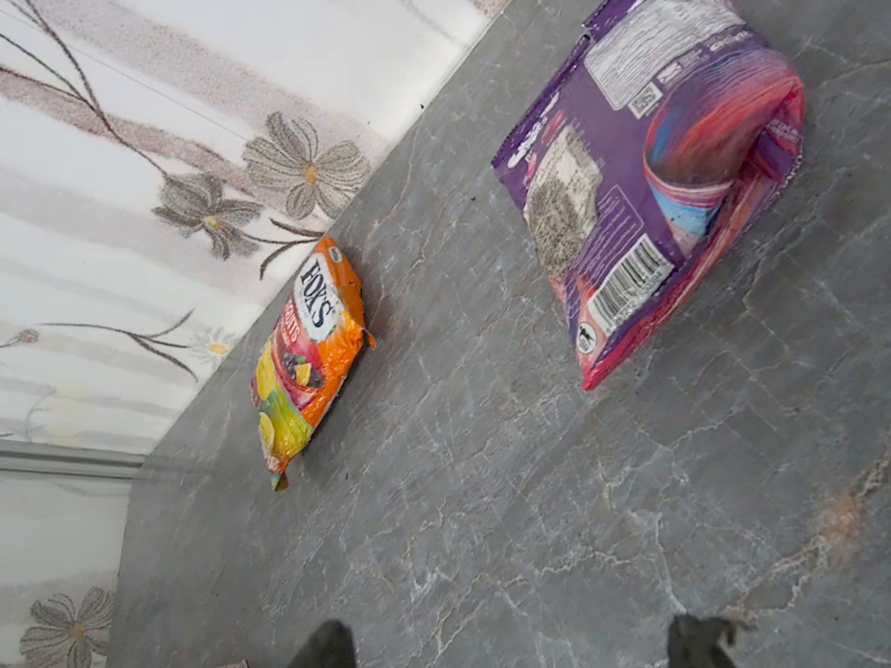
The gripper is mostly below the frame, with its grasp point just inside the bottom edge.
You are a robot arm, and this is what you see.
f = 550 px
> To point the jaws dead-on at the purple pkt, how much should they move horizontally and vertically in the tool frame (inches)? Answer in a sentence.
You point straight at the purple pkt after moving 2.2 in right and 2.1 in up.
